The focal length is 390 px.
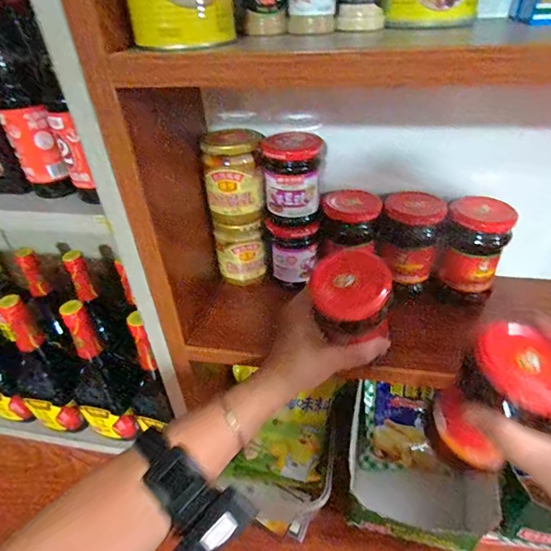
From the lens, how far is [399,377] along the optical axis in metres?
0.39

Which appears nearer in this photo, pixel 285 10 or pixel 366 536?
pixel 285 10

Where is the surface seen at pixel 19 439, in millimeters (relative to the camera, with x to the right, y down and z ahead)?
(-432, 278, 664)

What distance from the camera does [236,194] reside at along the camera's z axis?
419 mm

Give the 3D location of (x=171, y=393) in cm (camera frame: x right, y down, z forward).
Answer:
(-12.4, 14.0, 46.6)

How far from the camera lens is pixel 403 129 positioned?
427mm

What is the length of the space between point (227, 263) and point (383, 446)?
36.2cm

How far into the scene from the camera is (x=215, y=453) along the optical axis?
31.8cm

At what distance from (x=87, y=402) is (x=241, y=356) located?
1.018ft

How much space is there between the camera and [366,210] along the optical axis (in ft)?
1.42

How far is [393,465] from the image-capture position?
0.58 m

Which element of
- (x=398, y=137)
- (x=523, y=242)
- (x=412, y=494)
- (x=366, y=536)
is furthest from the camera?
(x=412, y=494)

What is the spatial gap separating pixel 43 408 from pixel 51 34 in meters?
0.55

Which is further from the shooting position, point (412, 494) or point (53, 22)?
point (412, 494)

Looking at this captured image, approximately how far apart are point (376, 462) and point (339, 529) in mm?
105

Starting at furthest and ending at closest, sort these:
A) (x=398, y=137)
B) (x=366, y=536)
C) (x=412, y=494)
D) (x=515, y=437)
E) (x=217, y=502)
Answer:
(x=412, y=494)
(x=366, y=536)
(x=398, y=137)
(x=217, y=502)
(x=515, y=437)

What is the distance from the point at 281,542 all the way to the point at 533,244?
1.696ft

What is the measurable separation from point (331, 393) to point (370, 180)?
0.975ft

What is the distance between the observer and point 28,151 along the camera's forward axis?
1.119 ft

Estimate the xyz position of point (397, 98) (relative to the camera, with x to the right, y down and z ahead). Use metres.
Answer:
(0.124, -0.179, 0.399)

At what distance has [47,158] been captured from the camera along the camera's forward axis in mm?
345

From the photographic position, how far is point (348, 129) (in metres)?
0.43

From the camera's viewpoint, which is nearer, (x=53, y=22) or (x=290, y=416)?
(x=53, y=22)
